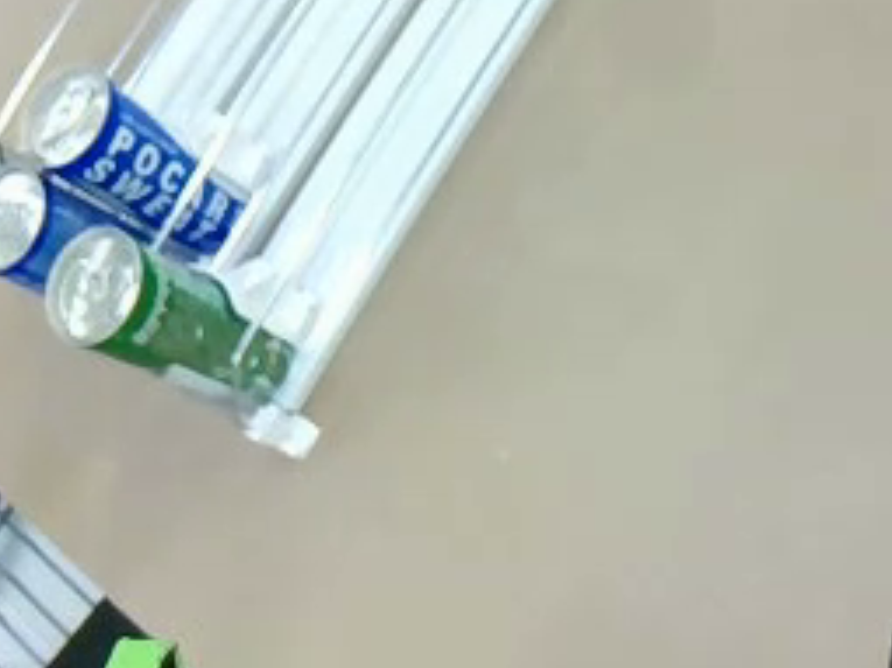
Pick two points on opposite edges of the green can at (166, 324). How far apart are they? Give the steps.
Actual size ~ 4.6 cm
Edges: (147, 364), (194, 271)
Apparent size = sqrt((194 - 147)**2 + (364 - 271)**2) = 104 px
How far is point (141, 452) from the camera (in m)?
0.652
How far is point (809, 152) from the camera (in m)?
0.586
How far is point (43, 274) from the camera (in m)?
0.550
